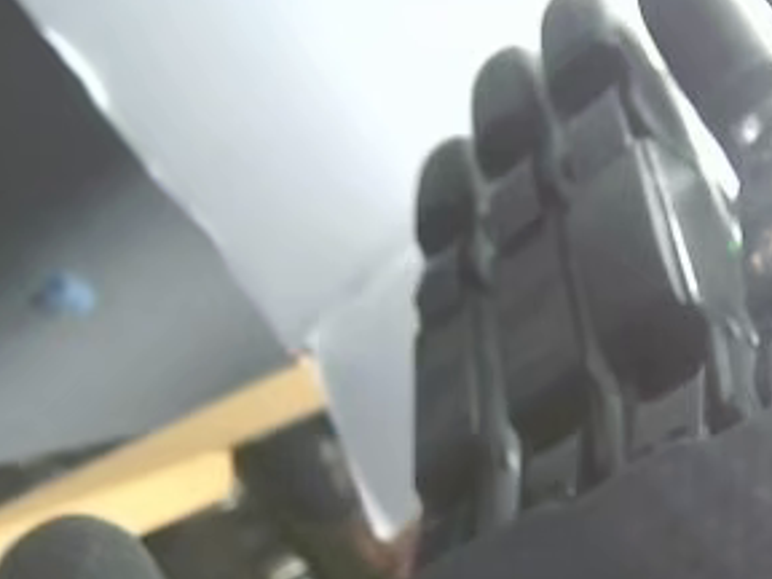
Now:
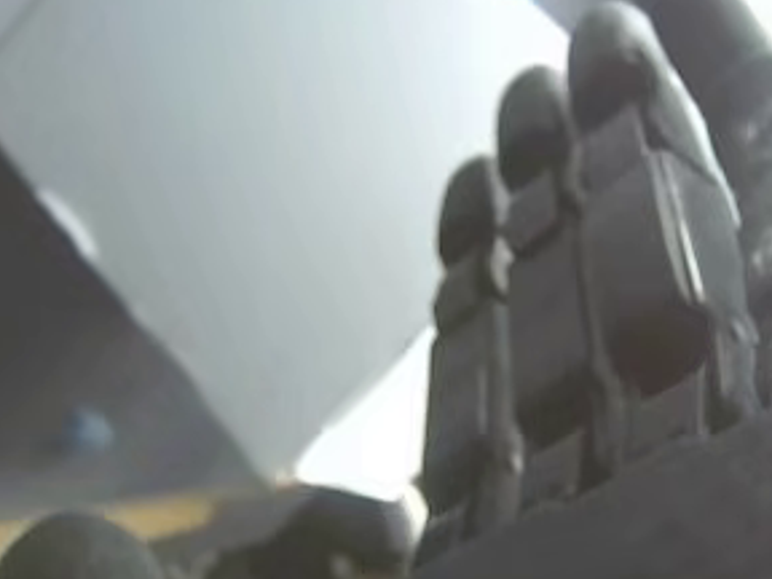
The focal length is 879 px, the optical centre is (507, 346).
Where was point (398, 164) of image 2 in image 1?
[454, 26]
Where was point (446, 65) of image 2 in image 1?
out of view
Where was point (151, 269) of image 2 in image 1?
[172, 126]
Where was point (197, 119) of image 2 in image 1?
out of view
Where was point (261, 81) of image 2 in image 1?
out of view
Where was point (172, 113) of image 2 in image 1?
out of view
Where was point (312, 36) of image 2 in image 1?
out of view
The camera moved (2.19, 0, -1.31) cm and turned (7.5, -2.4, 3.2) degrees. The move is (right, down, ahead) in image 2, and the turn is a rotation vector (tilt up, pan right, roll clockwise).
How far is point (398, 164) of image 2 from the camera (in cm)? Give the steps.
Match in image 1: (454, 26)
Lens distortion: small
Corrected for the turn = (454, 26) rotated by (-7.5, 2.4, -3.2) degrees = (478, 154)
Parallax in x = 478 - 398 = 80 px
Pixels from centre = 478 - 507 = -29 px
Depth = (focal length * move right - pixels from centre * move ahead) / parallax = (879 * 2.19 - (-29) * (-1.31)) / 80 = (1925.01 - 37.99) / 80 = 1887.02 / 80 = 23.6 cm
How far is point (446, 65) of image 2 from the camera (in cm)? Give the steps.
Match in image 1: out of view, so can't triangulate
Depth by eye ~ 23.4 cm
